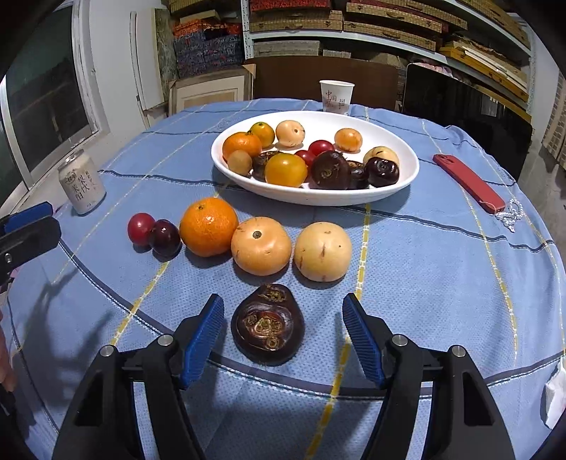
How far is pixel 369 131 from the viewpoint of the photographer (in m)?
0.29

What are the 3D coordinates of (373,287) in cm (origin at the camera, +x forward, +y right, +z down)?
(14.9, 6.6, 3.4)

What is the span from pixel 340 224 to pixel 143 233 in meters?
0.18

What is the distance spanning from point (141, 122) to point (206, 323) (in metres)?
1.58

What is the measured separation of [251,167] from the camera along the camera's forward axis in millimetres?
214

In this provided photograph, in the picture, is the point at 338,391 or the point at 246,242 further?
the point at 246,242

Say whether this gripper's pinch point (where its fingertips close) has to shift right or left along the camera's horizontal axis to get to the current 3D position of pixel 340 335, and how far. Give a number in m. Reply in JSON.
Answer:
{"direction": "right", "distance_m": 0.035}

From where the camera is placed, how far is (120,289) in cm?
15.0

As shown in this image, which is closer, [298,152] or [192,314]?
[192,314]

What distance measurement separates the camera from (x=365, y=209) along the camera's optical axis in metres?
0.20

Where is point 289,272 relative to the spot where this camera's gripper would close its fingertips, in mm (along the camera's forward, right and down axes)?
(31, 2, -13)

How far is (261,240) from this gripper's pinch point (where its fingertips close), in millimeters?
43

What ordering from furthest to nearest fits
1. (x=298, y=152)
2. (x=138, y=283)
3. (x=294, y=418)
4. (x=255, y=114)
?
(x=255, y=114)
(x=298, y=152)
(x=138, y=283)
(x=294, y=418)

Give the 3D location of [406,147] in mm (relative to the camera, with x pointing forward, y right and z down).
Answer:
(239, 163, -126)

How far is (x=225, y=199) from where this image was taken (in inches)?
8.68

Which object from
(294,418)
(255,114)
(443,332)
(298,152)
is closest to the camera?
(294,418)

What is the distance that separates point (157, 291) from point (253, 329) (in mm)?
93

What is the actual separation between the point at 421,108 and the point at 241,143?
3.809 feet

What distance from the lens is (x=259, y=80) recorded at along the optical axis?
3.359ft

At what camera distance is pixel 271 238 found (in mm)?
145

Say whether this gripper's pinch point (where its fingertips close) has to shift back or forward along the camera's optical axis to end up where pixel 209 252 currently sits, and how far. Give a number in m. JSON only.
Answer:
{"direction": "forward", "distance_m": 0.026}

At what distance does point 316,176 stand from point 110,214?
26.7 cm

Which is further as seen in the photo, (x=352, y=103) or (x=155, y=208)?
(x=352, y=103)

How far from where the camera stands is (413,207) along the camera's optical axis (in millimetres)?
207

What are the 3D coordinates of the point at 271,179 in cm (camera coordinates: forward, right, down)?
(19.0, -1.1, -5.5)

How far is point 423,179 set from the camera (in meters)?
0.25

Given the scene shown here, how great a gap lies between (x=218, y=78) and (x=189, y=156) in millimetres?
1162
